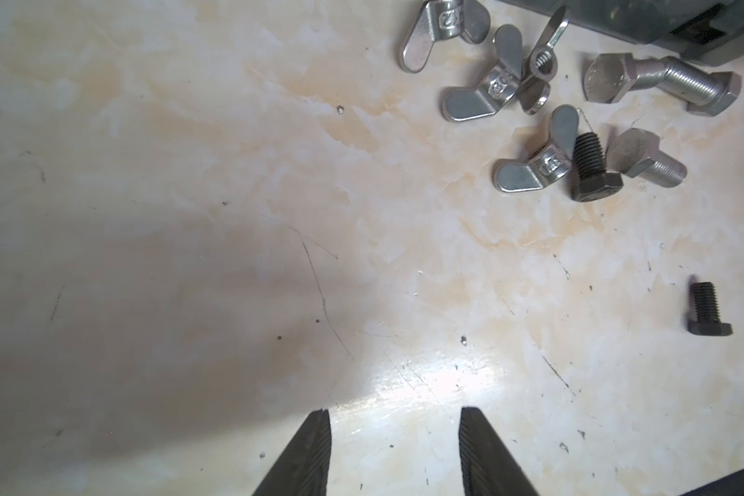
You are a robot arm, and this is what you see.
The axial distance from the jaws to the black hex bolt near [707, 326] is 9.9 centimetres.
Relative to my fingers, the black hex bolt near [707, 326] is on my right.
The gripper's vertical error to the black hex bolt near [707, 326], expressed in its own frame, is 4.1 centimetres down.
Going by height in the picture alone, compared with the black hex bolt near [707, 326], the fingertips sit lower.
